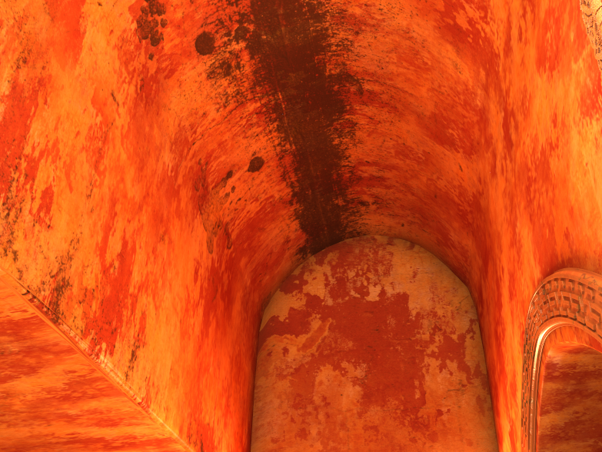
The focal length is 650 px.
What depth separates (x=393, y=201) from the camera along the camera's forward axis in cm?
613

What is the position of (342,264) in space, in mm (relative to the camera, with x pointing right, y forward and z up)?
(419, 6546, -376)

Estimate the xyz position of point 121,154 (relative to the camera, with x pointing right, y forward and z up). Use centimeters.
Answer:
(-89, 364, 36)

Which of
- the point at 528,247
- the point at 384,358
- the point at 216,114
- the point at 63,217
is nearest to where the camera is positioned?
the point at 63,217

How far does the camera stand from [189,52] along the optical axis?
430 centimetres

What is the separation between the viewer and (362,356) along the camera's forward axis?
5919 mm

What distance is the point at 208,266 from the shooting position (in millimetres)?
4913

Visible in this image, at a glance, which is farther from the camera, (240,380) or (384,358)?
(384,358)

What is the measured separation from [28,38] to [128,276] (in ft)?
4.00

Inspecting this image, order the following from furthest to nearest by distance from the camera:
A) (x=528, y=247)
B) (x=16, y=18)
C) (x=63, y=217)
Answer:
(x=528, y=247), (x=63, y=217), (x=16, y=18)

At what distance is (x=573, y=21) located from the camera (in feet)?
7.26

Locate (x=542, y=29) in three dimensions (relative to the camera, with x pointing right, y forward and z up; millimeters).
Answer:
(1004, 2682, 845)

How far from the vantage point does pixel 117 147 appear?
3593mm

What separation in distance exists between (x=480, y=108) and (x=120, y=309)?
8.15 feet

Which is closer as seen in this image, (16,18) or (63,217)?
(16,18)

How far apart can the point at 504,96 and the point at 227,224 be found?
8.19 feet

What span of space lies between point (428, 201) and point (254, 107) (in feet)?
5.83

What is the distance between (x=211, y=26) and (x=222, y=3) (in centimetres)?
16

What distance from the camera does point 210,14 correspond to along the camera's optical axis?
428 cm

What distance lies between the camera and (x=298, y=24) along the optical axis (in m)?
4.64

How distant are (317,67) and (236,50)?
0.66 m

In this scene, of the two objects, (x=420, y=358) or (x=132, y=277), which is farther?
(x=420, y=358)

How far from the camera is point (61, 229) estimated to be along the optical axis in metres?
2.97
